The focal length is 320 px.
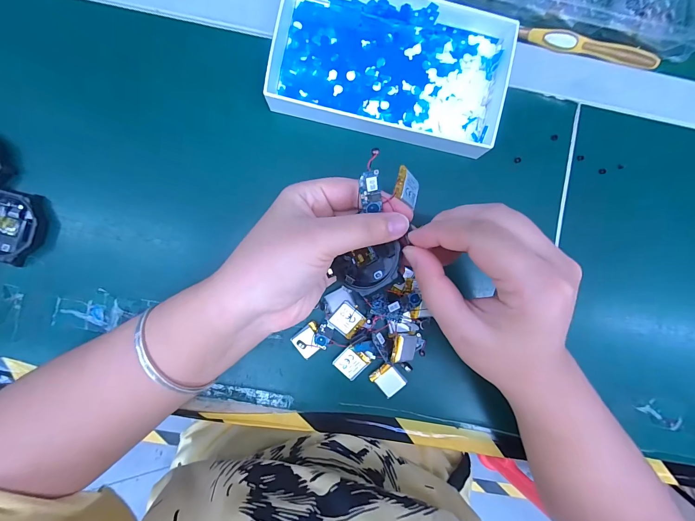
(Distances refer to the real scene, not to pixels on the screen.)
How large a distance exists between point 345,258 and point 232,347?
0.091m

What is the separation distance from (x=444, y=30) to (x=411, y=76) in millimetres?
47

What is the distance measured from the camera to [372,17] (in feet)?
0.832

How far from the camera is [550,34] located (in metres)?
0.262

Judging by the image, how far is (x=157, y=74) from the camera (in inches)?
21.20

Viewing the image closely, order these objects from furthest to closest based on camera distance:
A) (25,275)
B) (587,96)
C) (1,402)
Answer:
(587,96) → (25,275) → (1,402)

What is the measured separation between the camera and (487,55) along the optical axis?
0.253 metres

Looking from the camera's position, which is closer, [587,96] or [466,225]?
[466,225]

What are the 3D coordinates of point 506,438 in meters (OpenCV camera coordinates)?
(0.127, 0.142, 0.253)

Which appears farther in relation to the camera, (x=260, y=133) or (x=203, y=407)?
(x=260, y=133)

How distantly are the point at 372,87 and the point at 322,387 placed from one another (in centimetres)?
24.4

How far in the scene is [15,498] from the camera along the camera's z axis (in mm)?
170

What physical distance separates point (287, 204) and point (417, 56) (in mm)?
171

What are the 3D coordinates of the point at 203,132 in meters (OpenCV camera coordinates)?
(-0.290, -0.257, 0.637)

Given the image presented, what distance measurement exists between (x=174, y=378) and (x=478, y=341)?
0.170 m

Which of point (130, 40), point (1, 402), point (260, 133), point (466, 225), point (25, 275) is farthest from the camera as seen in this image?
point (260, 133)

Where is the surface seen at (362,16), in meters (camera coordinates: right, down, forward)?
(0.012, -0.196, 0.254)

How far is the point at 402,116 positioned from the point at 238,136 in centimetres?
53.7

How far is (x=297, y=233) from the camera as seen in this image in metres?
0.173

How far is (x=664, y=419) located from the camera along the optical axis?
266mm

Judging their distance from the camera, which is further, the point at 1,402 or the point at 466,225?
the point at 1,402

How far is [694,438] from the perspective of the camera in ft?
0.868

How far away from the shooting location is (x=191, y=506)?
0.221 meters
